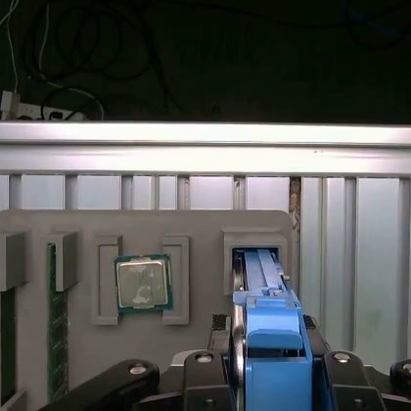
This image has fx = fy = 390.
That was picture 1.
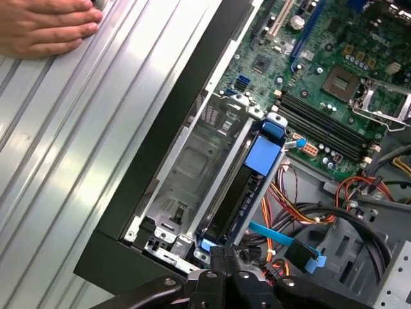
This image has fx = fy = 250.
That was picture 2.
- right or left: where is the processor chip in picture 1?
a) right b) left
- b
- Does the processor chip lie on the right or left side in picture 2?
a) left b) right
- b
